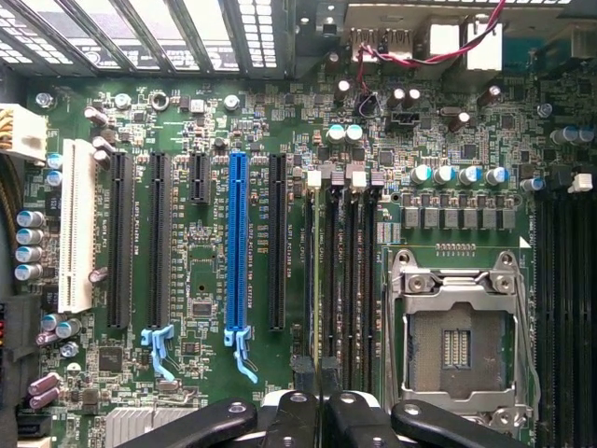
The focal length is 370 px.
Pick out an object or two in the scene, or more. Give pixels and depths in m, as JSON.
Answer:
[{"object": "CPU socket", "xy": [460, 337], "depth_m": 0.194}]

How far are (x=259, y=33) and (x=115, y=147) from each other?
3.90 inches

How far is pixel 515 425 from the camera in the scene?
191 millimetres

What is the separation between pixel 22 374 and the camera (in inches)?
7.03

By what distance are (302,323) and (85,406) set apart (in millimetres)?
122

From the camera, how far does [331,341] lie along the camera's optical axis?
0.634 ft

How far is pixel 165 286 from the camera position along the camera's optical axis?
19.2 centimetres

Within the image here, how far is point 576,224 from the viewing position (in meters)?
0.196

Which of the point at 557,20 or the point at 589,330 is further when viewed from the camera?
the point at 589,330

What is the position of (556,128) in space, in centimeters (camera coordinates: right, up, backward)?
(14.4, 5.5, -20.2)

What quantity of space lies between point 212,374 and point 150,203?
96mm

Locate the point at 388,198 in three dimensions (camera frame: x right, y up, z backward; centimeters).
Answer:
(4.9, 1.6, -19.8)

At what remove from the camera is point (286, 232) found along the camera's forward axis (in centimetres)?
19.6

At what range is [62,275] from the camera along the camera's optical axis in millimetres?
179

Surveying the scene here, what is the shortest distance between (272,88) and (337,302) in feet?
0.396

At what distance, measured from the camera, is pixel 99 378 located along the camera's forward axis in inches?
7.57
